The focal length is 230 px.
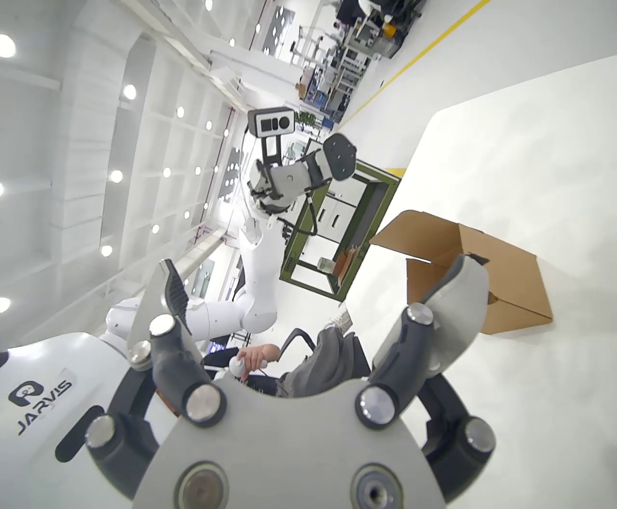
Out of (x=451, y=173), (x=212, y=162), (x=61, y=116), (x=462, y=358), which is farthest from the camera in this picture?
(x=212, y=162)

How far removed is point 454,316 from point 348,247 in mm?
1154

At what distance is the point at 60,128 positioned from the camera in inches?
97.45

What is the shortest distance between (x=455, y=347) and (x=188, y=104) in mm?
5184

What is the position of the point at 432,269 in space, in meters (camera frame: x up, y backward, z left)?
(-0.041, -0.324, -0.179)

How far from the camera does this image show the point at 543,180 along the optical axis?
0.878 feet

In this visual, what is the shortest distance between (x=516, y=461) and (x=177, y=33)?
174.45 inches

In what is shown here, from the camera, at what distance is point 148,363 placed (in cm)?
7.4

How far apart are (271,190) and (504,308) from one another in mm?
297

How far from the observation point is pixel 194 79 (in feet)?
12.957

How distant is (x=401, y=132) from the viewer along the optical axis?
5.797 ft

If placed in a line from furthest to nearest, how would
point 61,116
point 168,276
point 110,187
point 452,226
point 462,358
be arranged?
point 110,187 > point 61,116 > point 462,358 > point 452,226 > point 168,276

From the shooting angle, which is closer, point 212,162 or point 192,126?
point 192,126

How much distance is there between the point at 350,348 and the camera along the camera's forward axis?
688 millimetres

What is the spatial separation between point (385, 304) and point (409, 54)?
2.551 m

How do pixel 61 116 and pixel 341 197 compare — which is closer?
pixel 341 197

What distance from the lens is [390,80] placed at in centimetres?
234.9

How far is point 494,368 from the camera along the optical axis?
25.6cm

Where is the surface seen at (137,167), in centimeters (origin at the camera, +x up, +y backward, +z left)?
(117.1, -361.6, 275.8)

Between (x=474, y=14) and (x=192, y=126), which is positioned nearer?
(x=474, y=14)

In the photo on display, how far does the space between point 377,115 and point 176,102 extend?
3.456 metres

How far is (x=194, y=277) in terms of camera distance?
5277 millimetres

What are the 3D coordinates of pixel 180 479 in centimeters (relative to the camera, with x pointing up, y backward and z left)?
(-5.3, -4.5, 2.8)
